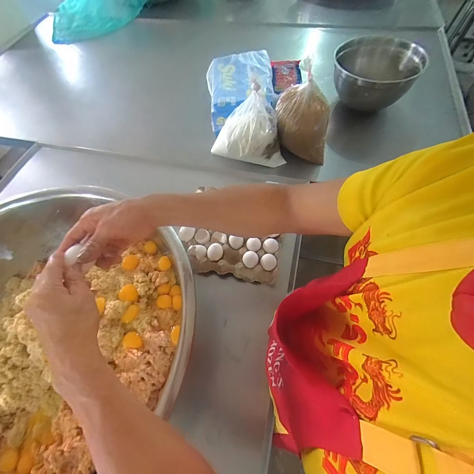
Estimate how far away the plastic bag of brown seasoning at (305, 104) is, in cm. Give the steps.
Endpoints: (310, 56), (296, 156)
Physical size ≈ 33.3 cm
Size in pixels = √((310 - 296)² + (156 - 56)²) = 101 px
Focal length ≈ 250 px
Distance = focal length × physical size / size in pixels = 250 × 33.3 / 101 = 82.4 cm
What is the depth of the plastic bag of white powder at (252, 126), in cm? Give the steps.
Endpoints: (252, 73), (252, 164)
Physical size ≈ 30.6 cm
Size in pixels = 164 - 73 = 91 px
Distance = focal length × physical size / size in pixels = 250 × 30.6 / 91 = 84.1 cm
